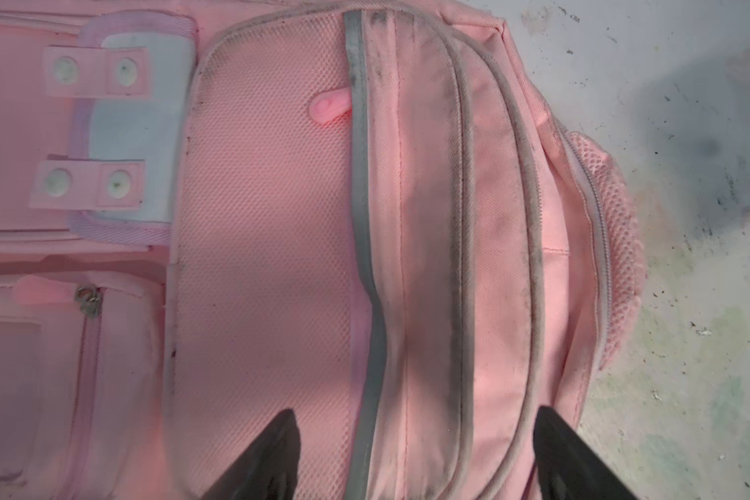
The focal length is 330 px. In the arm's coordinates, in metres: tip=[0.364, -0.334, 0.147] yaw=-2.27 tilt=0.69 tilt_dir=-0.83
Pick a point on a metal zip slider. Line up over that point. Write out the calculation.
Metal zip slider: at (89, 298)
Where the gripper would land: (399, 393)
Error right in the image ≈ -0.147 m
Error up in the image ≈ 0.037 m
Image right, in the arm's axes = (cos(yaw), sin(yaw)) = (cos(-2.27), sin(-2.27)) = (-0.644, -0.765)
Image up, in the arm's axes = (-sin(yaw), cos(yaw)) = (0.765, -0.644)
Move = error right * image right + error up * image up = -0.147 * (-0.644, -0.765) + 0.037 * (0.765, -0.644) = (0.123, 0.089) m
New position = tip + move = (0.364, -0.334) + (0.123, 0.089) = (0.487, -0.245) m
Distance to move = sqrt(0.123^2 + 0.089^2) = 0.152 m
Lined up to begin with (within 0.02 m)? 0.152 >= 0.02, so no
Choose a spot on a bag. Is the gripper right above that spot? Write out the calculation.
Bag: at (250, 126)
Where the gripper would land: (399, 393)
Error right in the image ≈ -0.071 m
Error up in the image ≈ 0.110 m
Image right, in the arm's axes = (cos(yaw), sin(yaw)) = (cos(-2.27), sin(-2.27)) = (-0.644, -0.765)
Image up, in the arm's axes = (-sin(yaw), cos(yaw)) = (0.765, -0.644)
Move = error right * image right + error up * image up = -0.071 * (-0.644, -0.765) + 0.110 * (0.765, -0.644) = (0.130, -0.017) m
New position = tip + move = (0.364, -0.334) + (0.130, -0.017) = (0.494, -0.351) m
Distance to move = sqrt(0.130^2 + (-0.017)^2) = 0.131 m
Lined up (within 0.02 m)? 0.131 >= 0.02, so no
